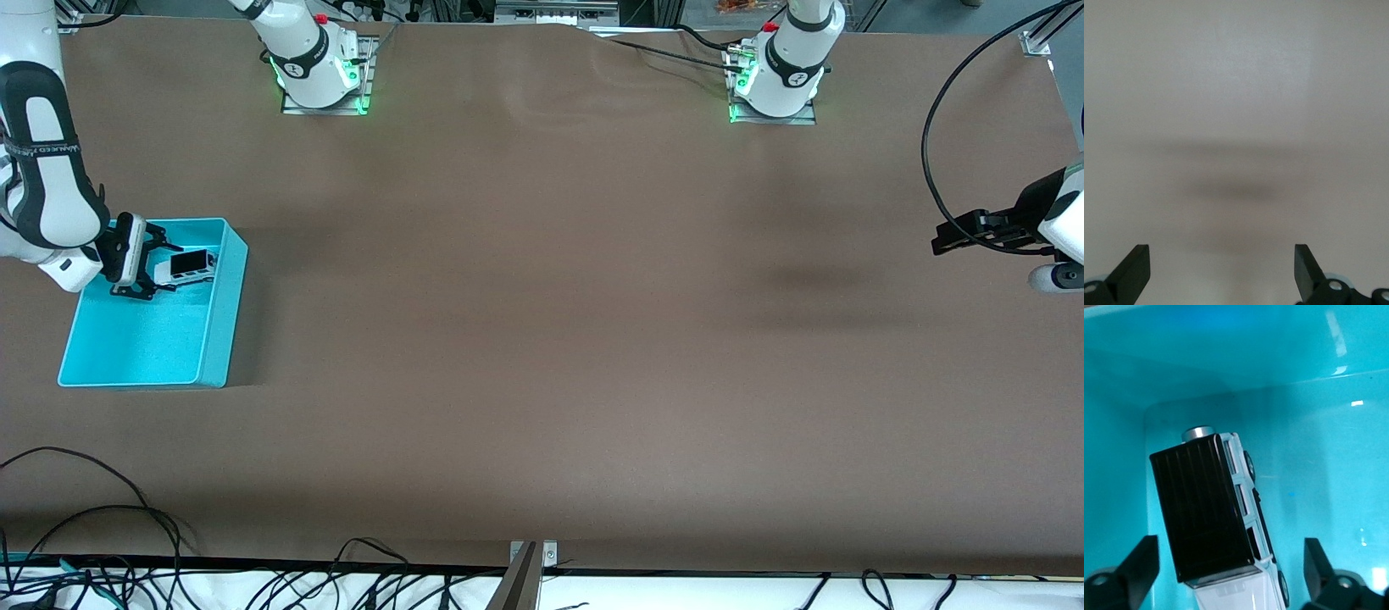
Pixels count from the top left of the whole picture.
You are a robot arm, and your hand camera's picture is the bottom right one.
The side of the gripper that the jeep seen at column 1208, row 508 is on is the left.
